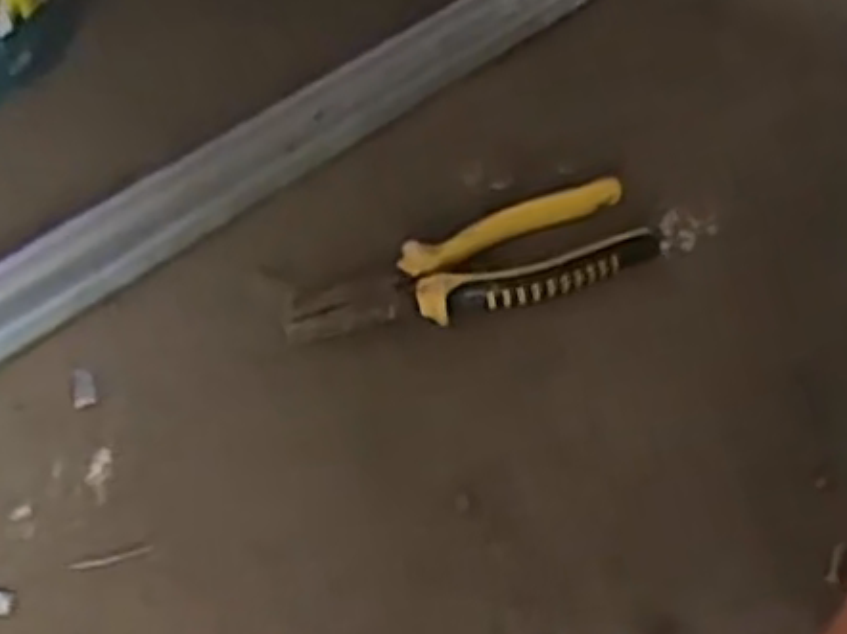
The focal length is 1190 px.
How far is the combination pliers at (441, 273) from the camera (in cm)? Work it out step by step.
Edge pixels: (290, 339), (660, 232)
Real size across the line of sight: about 21.0 cm
Apparent size = sqrt((660 - 290)^2 + (339 - 232)^2) = 385 px
Distance from the camera = focal length * real size / apparent size = 1190 * 21.0 / 385 = 64.9 cm
